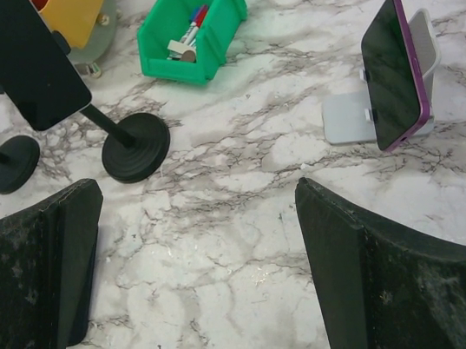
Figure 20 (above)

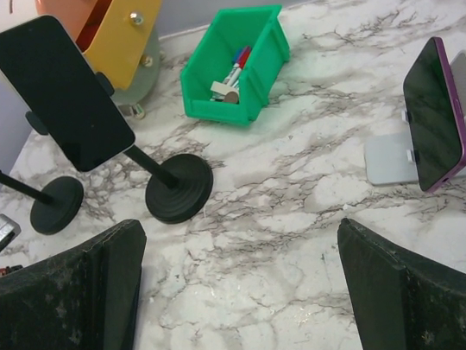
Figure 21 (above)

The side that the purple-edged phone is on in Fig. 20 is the right.
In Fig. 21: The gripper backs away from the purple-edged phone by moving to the left.
